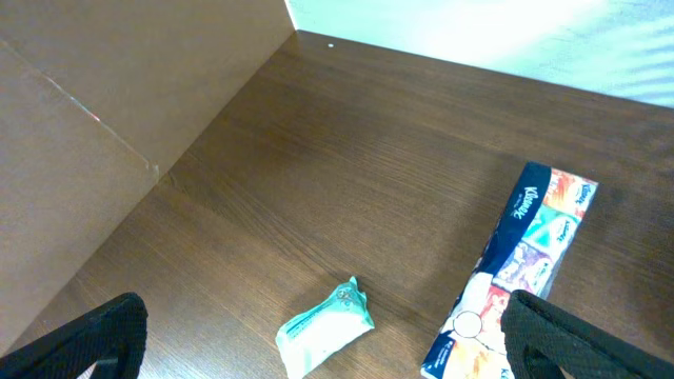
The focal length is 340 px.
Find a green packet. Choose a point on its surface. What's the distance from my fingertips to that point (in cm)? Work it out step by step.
Where the fingertips would meet: pixel (334, 311), depth ~ 9.5 cm
Green packet: pixel (321, 330), depth ~ 37.2 cm
Forward = object depth - fingertip depth = 37.2 - 9.5 = 27.7 cm
Right of the fingertips ~ -1.6 cm
Down from the fingertips ~ 11.8 cm
Total distance = sqrt(forward**2 + right**2 + down**2) = sqrt(27.7**2 + (-1.6)**2 + 11.8**2) = 30.2 cm
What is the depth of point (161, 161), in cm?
59.6
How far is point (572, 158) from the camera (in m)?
0.447
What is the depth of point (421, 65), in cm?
59.9
